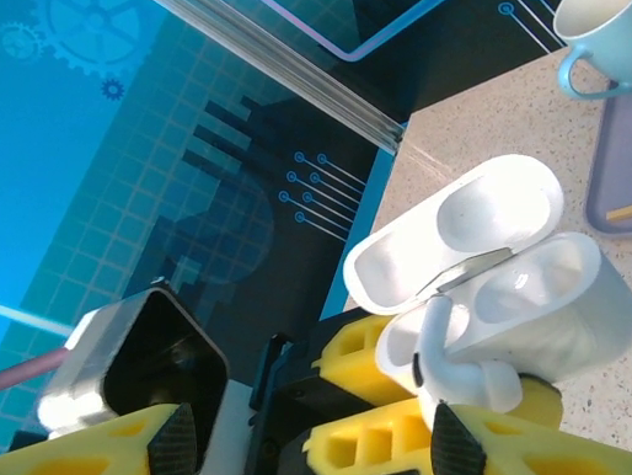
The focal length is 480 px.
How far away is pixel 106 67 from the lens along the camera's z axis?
669 millimetres

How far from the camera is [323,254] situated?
0.81 meters

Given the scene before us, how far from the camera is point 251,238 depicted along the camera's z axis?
75.3 centimetres

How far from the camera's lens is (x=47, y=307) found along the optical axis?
60.9cm

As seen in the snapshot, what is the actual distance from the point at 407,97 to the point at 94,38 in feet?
1.56

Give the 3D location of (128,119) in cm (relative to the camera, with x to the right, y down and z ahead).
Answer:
(-26.6, -16.6, 67.8)

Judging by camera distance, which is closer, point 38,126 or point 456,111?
point 38,126

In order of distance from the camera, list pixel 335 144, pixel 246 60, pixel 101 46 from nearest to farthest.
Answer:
pixel 101 46
pixel 246 60
pixel 335 144

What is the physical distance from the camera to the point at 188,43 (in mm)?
728

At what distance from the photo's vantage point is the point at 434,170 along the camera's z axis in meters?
0.69

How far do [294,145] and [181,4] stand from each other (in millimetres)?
268

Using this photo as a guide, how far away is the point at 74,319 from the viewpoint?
2.045 feet

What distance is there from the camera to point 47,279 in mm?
612

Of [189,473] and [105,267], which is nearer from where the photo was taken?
[189,473]

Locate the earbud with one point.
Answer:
(464,374)

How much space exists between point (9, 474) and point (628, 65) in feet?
1.68

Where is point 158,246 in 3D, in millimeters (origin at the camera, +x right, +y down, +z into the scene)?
(-226, 13, 683)

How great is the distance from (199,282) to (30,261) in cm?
22.3
